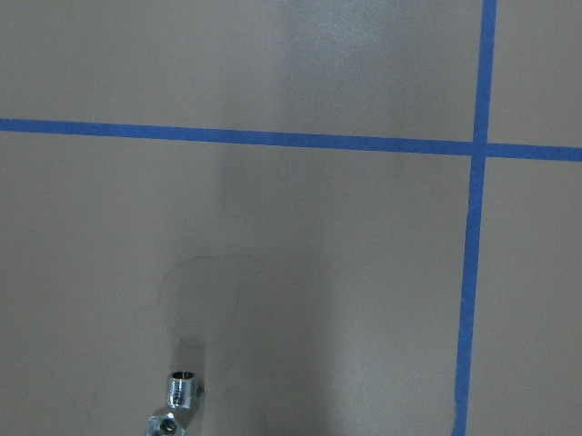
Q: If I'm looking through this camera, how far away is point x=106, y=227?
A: About 13.0 inches
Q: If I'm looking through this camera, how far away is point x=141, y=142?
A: About 12.9 inches
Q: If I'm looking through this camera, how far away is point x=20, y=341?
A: About 13.2 inches
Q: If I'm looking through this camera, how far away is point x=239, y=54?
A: About 12.6 inches
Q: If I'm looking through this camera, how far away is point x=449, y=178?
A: About 12.1 inches
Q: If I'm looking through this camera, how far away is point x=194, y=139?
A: About 12.7 inches
